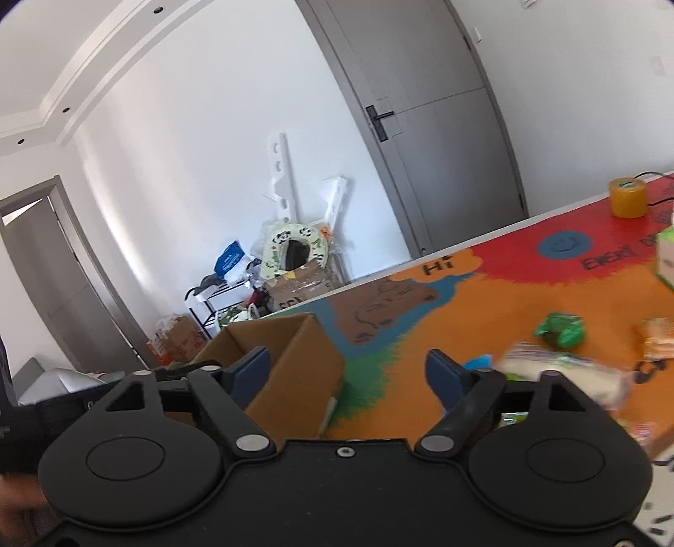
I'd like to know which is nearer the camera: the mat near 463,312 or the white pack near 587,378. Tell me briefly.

The white pack, by the look of it.

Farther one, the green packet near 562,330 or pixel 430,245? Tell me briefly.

Pixel 430,245 sits farther back.

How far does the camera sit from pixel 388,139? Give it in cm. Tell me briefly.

The depth is 175 cm.

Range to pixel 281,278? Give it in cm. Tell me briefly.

Close to 181 cm.

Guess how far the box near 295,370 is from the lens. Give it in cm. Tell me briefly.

It's 28 cm away.

